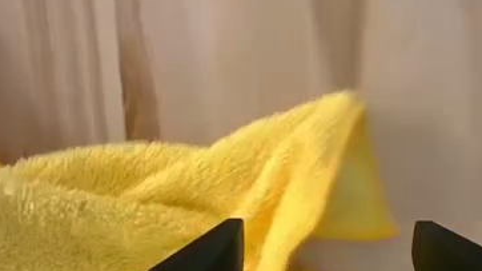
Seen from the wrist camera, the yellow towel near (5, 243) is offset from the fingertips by 4.9 in to the left.
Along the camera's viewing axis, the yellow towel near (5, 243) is 6.6 in out.
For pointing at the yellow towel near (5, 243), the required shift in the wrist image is down.
